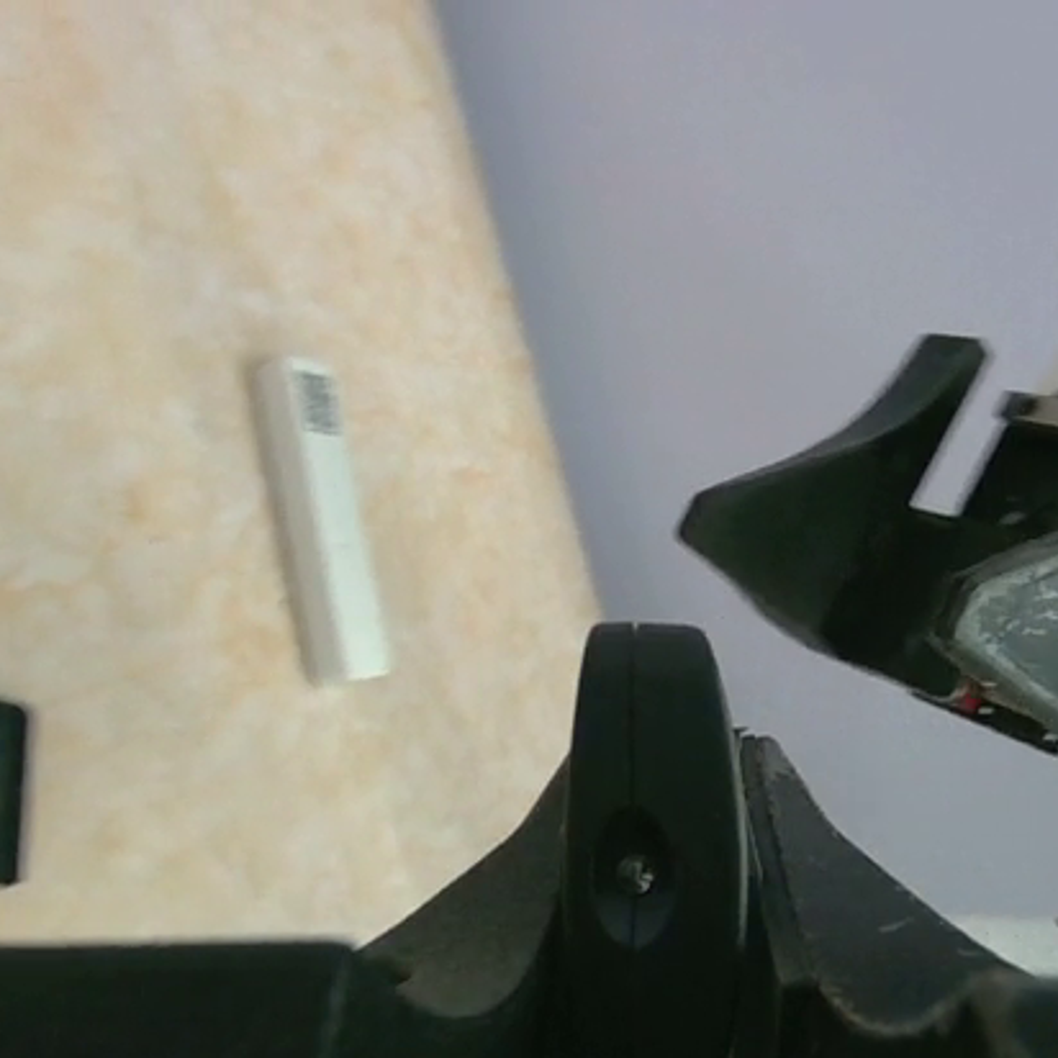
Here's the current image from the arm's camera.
Range to the white remote located at (296, 386)? 19.6 inches
Quick question, how long is the white remote located at (296, 386)? 5.8 inches
With the gripper opened to 0.7 inches, will the white remote located at (296, 386) fit between the fingers? Return a boolean. False
